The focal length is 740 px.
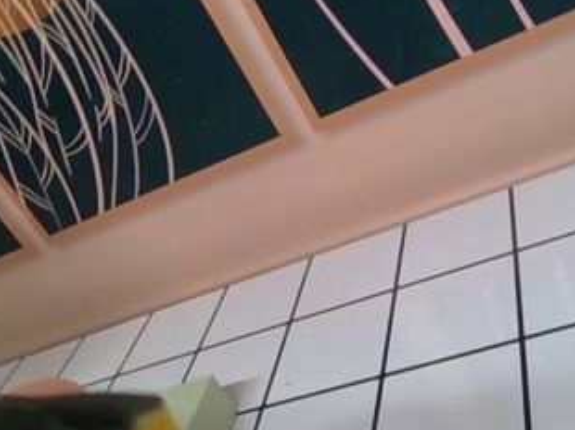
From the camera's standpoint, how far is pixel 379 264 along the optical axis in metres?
0.634

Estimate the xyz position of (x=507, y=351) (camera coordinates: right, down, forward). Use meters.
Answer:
(0.141, 0.087, 0.462)

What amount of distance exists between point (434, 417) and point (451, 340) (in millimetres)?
70

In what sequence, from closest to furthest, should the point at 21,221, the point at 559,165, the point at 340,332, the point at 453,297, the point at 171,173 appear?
the point at 453,297 → the point at 340,332 → the point at 559,165 → the point at 171,173 → the point at 21,221

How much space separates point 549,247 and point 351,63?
23.7cm

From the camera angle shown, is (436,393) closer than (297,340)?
Yes

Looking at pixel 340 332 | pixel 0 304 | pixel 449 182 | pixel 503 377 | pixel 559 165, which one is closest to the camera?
pixel 503 377

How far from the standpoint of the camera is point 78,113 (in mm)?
736

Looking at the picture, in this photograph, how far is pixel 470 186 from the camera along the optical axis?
65.9 cm

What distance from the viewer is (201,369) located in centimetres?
63.9

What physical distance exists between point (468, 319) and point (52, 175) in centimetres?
47.8

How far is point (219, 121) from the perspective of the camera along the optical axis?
70.4cm

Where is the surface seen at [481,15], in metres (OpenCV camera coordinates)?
(0.159, -0.164, 0.598)

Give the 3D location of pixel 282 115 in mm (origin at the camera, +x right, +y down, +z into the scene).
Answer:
(-4, -92, 685)

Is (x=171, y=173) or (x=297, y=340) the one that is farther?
(x=171, y=173)

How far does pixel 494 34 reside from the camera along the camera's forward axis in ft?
1.980

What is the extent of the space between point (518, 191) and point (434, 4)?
0.171 m

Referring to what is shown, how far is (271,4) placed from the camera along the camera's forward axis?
63.5cm

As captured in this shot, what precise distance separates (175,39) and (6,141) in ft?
0.762

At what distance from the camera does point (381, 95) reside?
65.4cm

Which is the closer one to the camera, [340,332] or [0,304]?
[340,332]

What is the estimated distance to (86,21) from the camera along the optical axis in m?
0.683

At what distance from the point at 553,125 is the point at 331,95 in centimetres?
19.7
